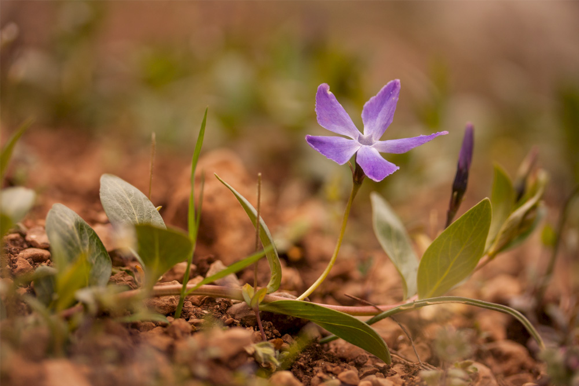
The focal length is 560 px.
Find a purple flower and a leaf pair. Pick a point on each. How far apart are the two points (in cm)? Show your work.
Purple flower: at (369, 136), depth ~ 16.1 cm
Leaf pair: at (302, 307), depth ~ 15.6 cm
Gap in the image plane ~ 5.2 cm
Depth gap = 16.1 - 15.6 = 0.5 cm
Total distance = sqrt(gap in the image plane**2 + depth gap**2) = sqrt(5.2**2 + 0.5**2) = 5.2 cm
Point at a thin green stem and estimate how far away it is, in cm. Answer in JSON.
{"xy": [455, 299], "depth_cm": 16.4}
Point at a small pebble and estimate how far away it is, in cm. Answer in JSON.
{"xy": [283, 379], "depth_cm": 14.6}
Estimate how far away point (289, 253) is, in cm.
23.0
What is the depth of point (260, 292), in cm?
15.4
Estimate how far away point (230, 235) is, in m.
0.215
